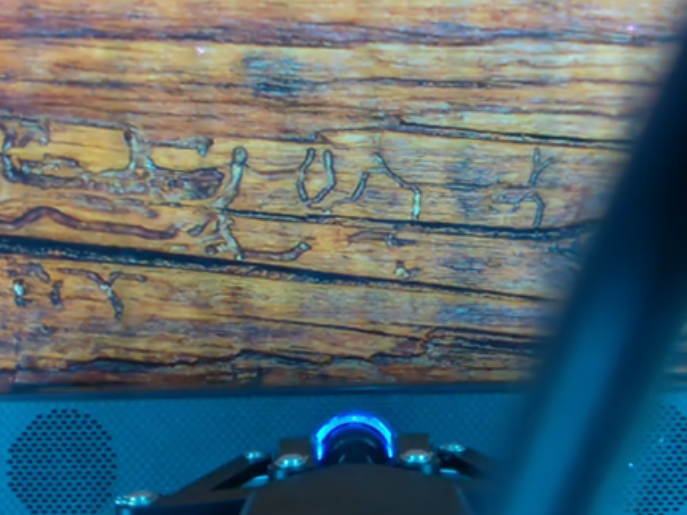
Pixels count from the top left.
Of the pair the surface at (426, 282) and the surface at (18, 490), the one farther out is the surface at (426, 282).
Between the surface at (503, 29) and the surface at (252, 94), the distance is 11.9 centimetres.
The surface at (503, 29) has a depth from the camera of 32.8 centimetres.
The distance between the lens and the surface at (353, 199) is 33.2 centimetres.
